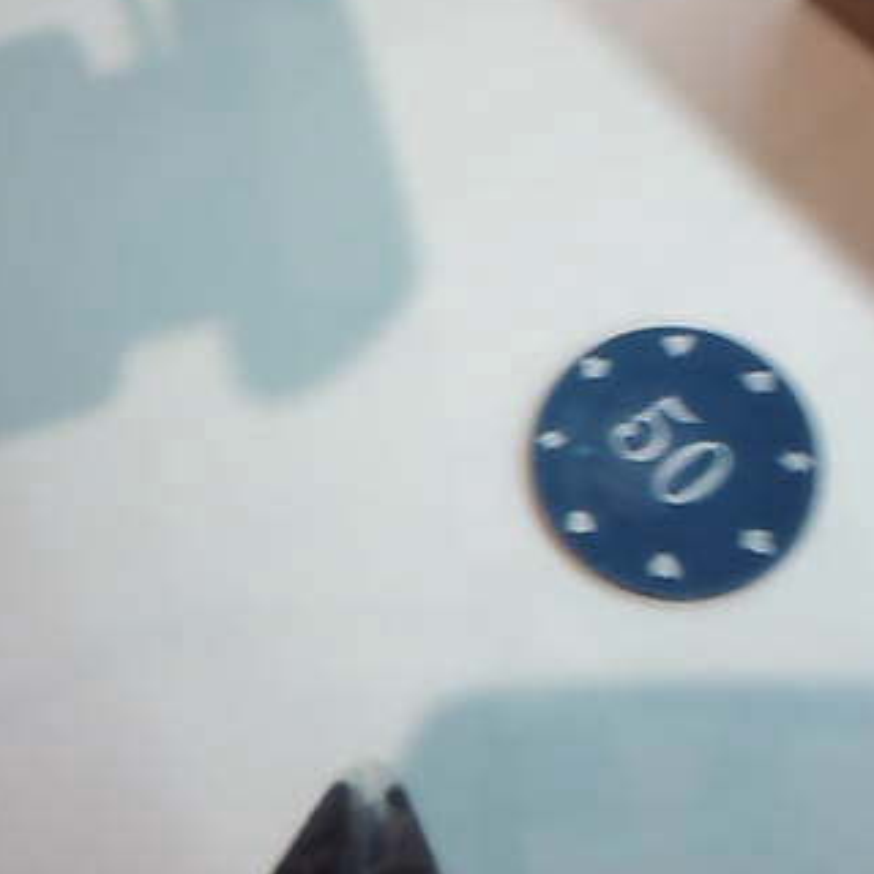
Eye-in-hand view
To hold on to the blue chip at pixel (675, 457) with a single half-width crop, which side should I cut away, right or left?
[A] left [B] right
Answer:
[A] left
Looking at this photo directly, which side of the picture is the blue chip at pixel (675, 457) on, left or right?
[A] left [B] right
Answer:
[B] right
